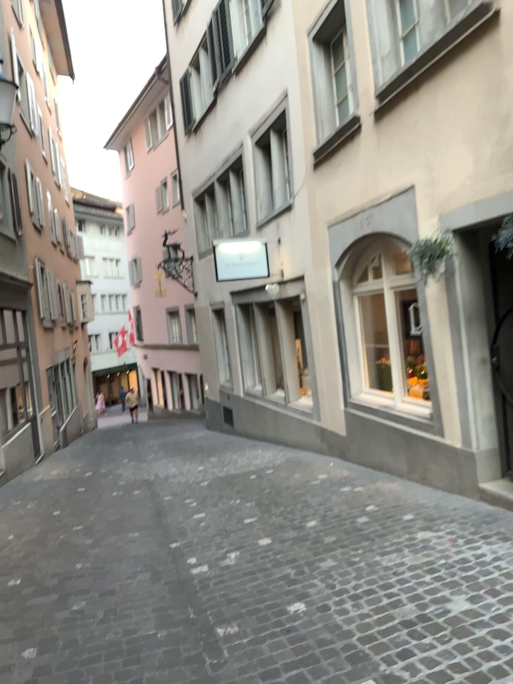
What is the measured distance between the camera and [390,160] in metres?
4.93

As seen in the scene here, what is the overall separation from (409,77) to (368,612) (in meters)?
3.92

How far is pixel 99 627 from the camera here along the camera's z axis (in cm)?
327

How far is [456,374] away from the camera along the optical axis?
15.0 ft

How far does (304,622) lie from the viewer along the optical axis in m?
3.01

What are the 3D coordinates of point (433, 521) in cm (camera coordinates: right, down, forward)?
(128, 132, 418)

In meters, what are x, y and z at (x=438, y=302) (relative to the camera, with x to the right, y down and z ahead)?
(1.47, -0.31, 4.68)

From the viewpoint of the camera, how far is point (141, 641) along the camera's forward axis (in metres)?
3.07

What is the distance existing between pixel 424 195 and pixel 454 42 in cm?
110

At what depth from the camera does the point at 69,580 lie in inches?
158

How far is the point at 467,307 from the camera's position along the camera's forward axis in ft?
14.9

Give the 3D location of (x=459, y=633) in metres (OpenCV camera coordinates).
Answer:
(0.94, 1.37, 2.68)

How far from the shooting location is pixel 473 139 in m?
4.08

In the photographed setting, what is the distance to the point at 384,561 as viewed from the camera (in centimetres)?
361

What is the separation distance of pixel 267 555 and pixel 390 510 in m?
1.13

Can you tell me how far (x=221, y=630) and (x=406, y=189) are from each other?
3632mm
